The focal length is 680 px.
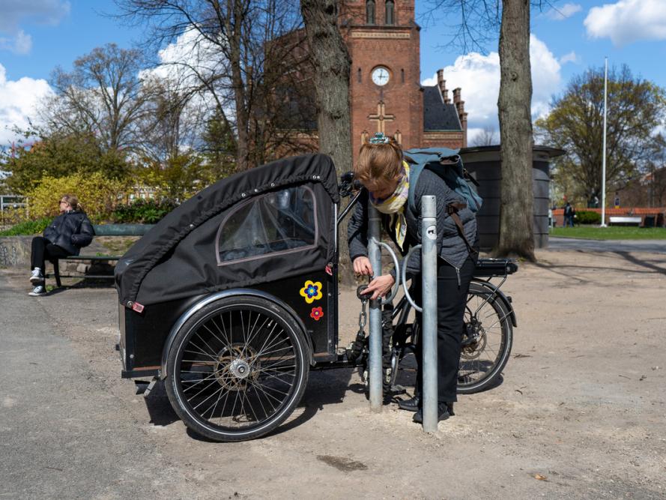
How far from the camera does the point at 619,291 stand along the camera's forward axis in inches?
377

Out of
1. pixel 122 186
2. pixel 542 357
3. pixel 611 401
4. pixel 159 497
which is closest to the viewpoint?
pixel 159 497

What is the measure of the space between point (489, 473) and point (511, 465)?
166 mm

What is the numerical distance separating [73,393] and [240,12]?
19.1 m

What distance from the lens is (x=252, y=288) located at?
3949 millimetres

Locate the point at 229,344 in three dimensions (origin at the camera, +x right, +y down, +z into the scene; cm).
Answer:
(-60, 55, 392)

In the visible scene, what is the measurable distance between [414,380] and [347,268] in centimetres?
498

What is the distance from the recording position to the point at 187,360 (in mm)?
3868

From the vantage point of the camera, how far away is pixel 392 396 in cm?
468

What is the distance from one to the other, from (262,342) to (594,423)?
6.86 feet

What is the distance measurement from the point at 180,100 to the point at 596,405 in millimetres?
20170

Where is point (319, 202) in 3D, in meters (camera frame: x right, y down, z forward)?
(-0.08, -0.30, 4.20)

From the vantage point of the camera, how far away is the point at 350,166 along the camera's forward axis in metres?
9.86

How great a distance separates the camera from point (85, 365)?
5.76m

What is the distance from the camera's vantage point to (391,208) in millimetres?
4029

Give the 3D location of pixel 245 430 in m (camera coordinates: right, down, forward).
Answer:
(-0.50, 1.02, 3.84)

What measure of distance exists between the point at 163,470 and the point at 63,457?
607mm

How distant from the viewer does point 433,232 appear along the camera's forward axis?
3909mm

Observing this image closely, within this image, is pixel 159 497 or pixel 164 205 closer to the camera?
pixel 159 497

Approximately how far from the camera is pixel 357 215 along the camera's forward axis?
437 centimetres

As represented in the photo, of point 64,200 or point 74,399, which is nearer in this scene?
point 74,399

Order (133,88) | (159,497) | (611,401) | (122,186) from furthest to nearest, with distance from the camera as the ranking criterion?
(133,88) → (122,186) → (611,401) → (159,497)

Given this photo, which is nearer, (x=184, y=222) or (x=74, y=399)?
(x=184, y=222)
